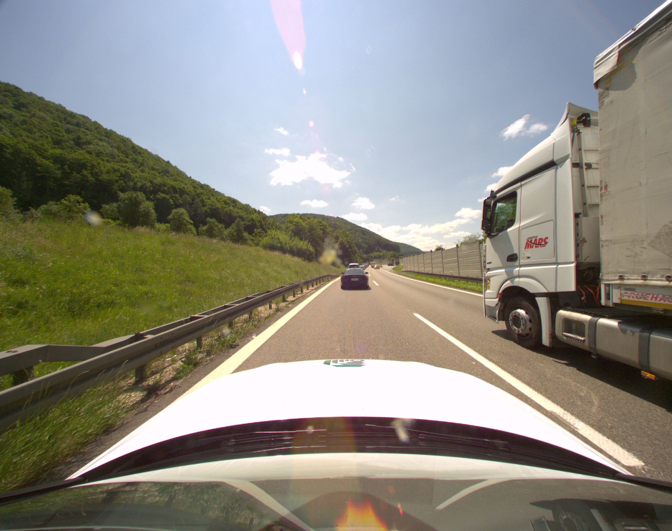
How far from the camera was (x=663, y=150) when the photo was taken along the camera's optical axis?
2.51 meters

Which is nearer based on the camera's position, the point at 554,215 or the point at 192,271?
the point at 554,215

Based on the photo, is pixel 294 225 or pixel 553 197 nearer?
pixel 553 197

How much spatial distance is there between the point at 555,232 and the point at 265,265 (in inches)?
858

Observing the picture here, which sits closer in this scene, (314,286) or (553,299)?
(553,299)

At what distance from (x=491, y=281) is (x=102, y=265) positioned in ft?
38.9

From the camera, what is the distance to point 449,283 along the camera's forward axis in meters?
17.8

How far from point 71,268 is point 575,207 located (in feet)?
39.2

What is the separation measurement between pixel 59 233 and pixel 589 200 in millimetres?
15811

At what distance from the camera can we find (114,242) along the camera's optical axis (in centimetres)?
1083

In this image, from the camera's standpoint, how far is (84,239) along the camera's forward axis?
32.2 ft

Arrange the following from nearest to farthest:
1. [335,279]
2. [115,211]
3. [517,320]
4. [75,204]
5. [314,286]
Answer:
[517,320] → [314,286] → [335,279] → [75,204] → [115,211]

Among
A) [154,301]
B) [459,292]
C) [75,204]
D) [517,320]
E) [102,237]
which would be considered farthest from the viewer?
[75,204]

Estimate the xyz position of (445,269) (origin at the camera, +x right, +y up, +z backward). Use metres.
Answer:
(10.67, -0.54, -25.57)

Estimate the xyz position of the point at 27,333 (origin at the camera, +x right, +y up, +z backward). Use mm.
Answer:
(-5853, -1282, -4701)

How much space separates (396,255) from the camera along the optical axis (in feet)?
215

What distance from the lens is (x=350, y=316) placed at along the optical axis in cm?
782

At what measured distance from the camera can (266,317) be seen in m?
7.43

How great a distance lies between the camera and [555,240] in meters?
3.86

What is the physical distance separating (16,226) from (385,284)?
19904mm

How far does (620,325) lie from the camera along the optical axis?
2977mm

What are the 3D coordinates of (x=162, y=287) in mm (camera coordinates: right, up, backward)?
(-6606, -866, -9347)

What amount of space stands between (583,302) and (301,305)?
27.4 ft
